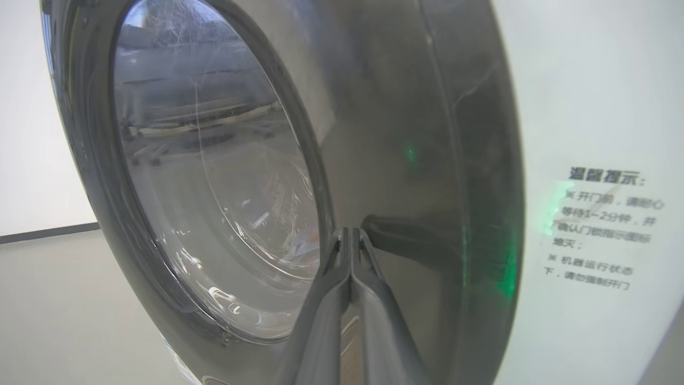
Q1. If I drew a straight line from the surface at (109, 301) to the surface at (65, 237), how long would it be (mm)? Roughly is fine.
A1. 783 millimeters.

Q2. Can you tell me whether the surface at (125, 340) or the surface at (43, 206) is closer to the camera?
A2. The surface at (125, 340).

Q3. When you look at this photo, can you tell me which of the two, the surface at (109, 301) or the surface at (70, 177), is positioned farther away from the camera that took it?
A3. The surface at (70, 177).

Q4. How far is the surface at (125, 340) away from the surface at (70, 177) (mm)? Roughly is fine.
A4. 1047 millimeters.

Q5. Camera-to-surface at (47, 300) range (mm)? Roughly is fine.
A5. 760 millimeters.

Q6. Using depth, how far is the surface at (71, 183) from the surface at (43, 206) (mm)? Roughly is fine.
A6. 188 millimeters.

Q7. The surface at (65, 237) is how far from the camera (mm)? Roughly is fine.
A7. 1197 millimeters.

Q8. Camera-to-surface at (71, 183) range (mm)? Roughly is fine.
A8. 1200 millimeters.

